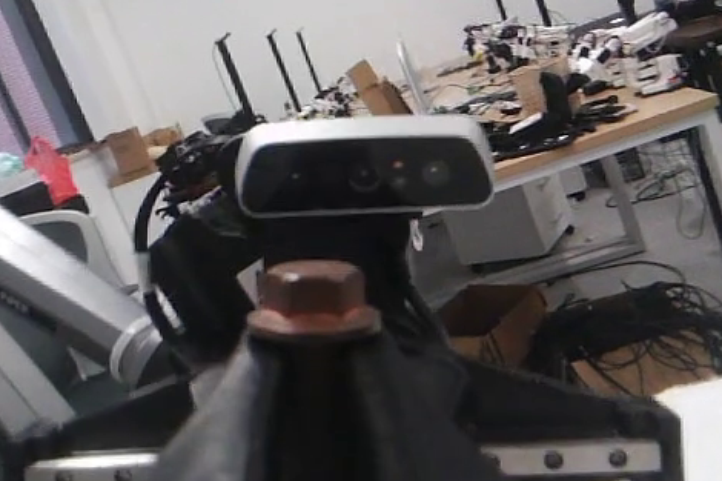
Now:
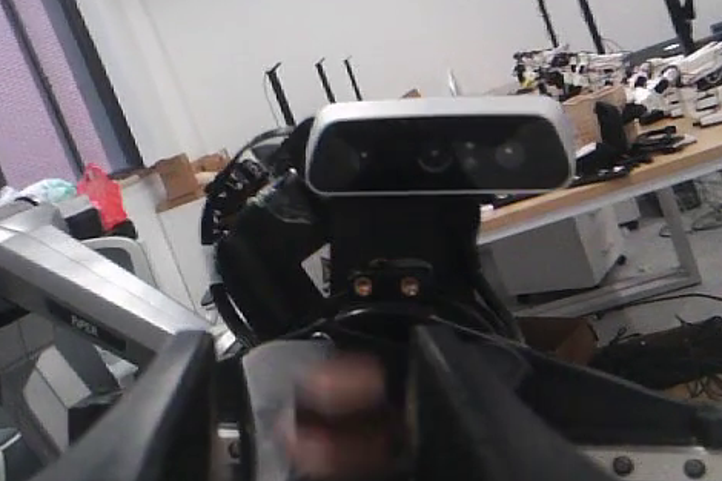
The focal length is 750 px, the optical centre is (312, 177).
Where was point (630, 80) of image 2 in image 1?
[574, 51]
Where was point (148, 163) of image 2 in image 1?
[98, 137]
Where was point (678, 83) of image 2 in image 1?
[620, 53]
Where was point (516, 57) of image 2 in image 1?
[467, 30]
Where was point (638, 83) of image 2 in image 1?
[582, 54]
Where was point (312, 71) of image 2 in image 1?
[263, 42]
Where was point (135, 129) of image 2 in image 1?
[84, 102]
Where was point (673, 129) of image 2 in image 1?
[615, 99]
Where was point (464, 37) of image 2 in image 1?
[416, 10]
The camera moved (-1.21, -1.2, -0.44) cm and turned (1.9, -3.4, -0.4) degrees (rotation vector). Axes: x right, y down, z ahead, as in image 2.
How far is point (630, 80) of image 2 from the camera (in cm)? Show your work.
In image 1: (574, 51)
Lens distortion: small
Without the rotation = (574, 51) rotated by (-1.9, 3.4, 0.4) degrees = (624, 76)
Disparity in x = 624 - 630 = -6 px, too small to triangulate
Depth ~ 197.5 cm
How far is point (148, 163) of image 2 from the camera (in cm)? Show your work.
In image 1: (98, 137)
Lens distortion: small
Without the rotation = (98, 137) rotated by (-1.9, 3.4, 0.4) degrees = (146, 161)
Disparity in x = 146 - 148 = -2 px, too small to triangulate
Depth ~ 512.8 cm
